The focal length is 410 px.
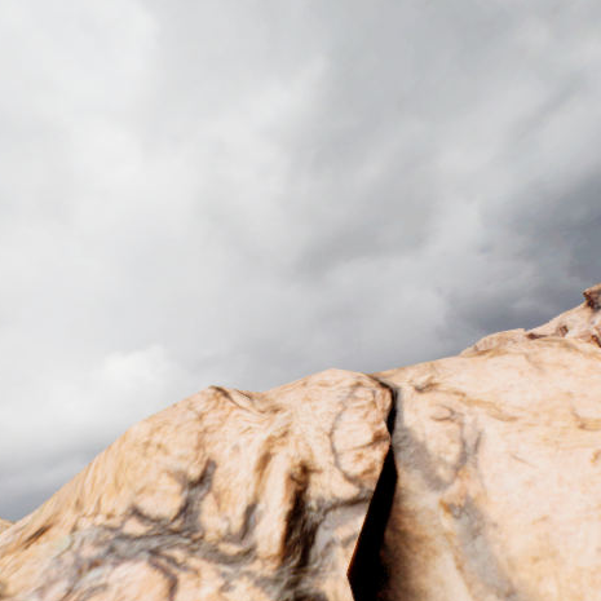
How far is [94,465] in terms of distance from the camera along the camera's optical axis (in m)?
7.78

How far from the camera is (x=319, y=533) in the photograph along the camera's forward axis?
5613mm

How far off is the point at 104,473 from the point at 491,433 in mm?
7300

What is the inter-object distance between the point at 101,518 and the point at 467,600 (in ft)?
18.3

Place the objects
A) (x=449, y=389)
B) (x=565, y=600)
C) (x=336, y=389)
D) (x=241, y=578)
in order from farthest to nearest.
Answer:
1. (x=449, y=389)
2. (x=336, y=389)
3. (x=565, y=600)
4. (x=241, y=578)

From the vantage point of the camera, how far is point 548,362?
10474mm

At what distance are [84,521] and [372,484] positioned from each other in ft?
15.1

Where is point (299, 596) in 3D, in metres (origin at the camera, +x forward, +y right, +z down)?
(4.95, 0.01, 3.48)

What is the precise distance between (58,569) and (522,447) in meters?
7.74

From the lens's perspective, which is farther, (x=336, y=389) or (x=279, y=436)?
(x=336, y=389)

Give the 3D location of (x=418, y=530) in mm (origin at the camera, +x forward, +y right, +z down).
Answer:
(6887, 1998, 3877)

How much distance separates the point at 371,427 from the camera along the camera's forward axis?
7.74 m

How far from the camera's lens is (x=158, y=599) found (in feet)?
16.4

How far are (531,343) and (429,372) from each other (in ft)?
12.5

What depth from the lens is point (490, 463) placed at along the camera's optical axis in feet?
25.2

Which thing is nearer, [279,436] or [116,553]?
[116,553]

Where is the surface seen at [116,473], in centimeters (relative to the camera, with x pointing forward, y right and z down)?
(713, -296, 286)

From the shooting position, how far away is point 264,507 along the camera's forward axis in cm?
598

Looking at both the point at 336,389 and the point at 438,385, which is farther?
the point at 438,385

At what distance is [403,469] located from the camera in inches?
312

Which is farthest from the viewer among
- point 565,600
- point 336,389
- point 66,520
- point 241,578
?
point 336,389

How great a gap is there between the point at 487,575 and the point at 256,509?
3621 mm

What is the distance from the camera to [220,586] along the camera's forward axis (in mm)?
5104
